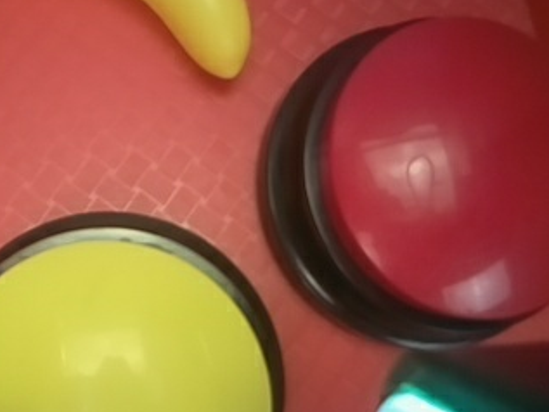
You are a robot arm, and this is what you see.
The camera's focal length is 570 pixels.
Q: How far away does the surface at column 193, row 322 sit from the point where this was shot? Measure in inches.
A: 4.6
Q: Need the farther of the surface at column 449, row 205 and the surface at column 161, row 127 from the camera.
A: surface at column 161, row 127
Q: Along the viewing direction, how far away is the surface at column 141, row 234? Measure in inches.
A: 5.1
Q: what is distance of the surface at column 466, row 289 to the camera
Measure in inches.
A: 5.2
